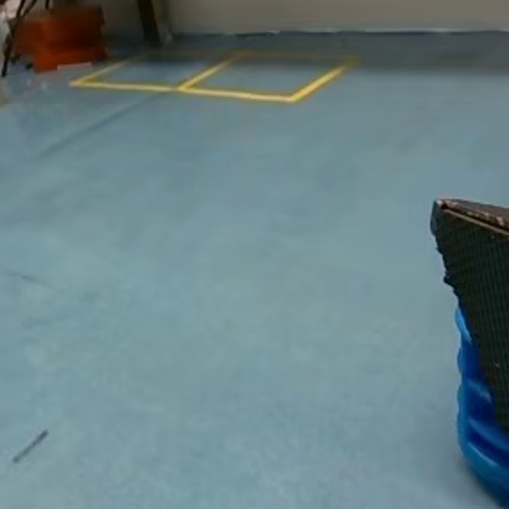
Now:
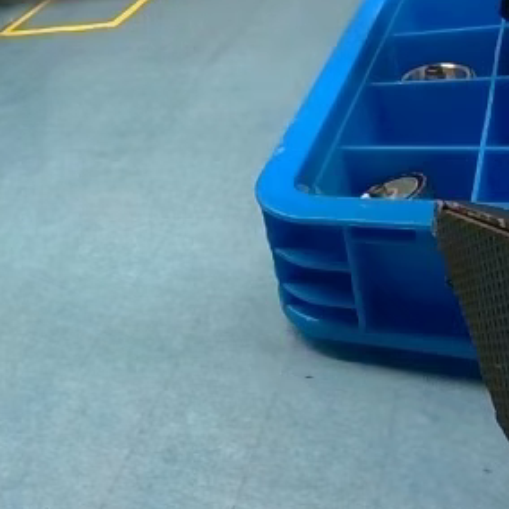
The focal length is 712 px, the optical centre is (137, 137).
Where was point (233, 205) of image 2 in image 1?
[416, 307]
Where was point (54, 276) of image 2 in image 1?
[226, 339]
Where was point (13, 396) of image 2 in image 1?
[183, 447]
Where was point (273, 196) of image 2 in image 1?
hidden
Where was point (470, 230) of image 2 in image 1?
on the gripper
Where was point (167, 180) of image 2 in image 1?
[345, 267]
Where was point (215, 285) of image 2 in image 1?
[395, 385]
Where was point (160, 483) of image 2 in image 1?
out of view
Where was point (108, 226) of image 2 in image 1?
[282, 301]
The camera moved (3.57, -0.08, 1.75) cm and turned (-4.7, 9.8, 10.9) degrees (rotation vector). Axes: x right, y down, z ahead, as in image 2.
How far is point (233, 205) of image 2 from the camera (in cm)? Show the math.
Same point in image 1: (416, 307)
Lens distortion: small
Without the rotation = (416, 307) rotated by (4.7, -9.8, -10.9) degrees = (301, 199)
Parallax in x = 301 - 233 = 68 px
Pixels from centre = 301 - 137 = 164 px
Depth = (focal length * move right - pixels from centre * move ahead) / parallax = (712 * 3.57 - 164 * 1.75) / 68 = (2541.84 - 287) / 68 = 2254.84 / 68 = 33.2 cm
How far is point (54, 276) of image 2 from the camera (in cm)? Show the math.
Same point in image 1: (226, 339)
Lens distortion: small
Without the rotation = (226, 339) rotated by (4.7, -9.8, -10.9) degrees = (134, 267)
Parallax in x = 134 - 54 = 80 px
Pixels from centre = 134 - 137 = -3 px
Depth = (focal length * move right - pixels from centre * move ahead) / parallax = (712 * 3.57 - (-3) * 1.75) / 80 = (2541.84 - (-5.25)) / 80 = 2547.09 / 80 = 31.8 cm
